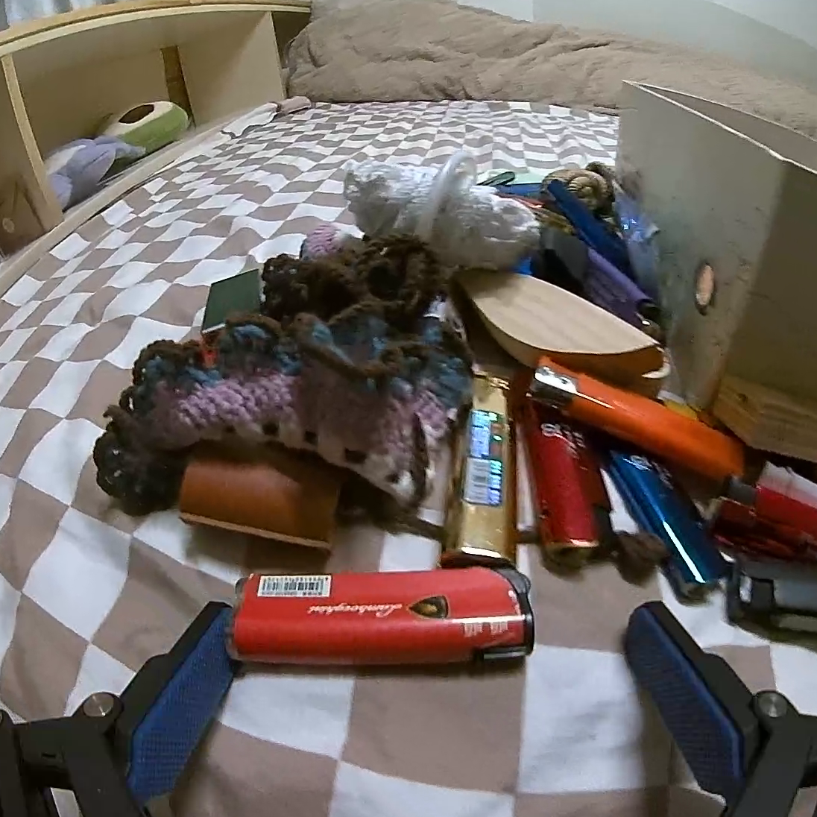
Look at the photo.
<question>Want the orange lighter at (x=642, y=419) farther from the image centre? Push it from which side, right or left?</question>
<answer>left</answer>
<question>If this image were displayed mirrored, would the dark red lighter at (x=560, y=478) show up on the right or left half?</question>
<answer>left</answer>
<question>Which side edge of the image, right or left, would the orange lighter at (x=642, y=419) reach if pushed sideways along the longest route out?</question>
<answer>left</answer>
